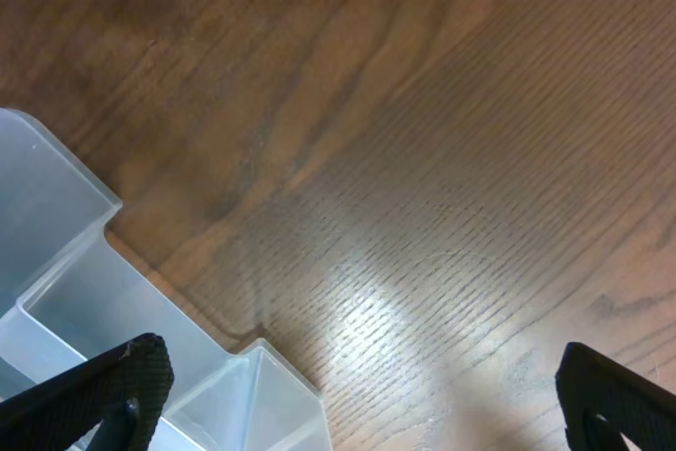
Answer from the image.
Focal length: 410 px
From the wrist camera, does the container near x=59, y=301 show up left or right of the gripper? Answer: Left.
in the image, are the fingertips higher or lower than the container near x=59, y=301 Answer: Lower.
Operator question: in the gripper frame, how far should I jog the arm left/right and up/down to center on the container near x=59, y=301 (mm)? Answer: Left: 157 millimetres; down: 53 millimetres.
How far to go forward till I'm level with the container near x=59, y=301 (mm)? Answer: 102 millimetres.
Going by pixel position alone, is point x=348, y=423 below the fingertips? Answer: Yes.
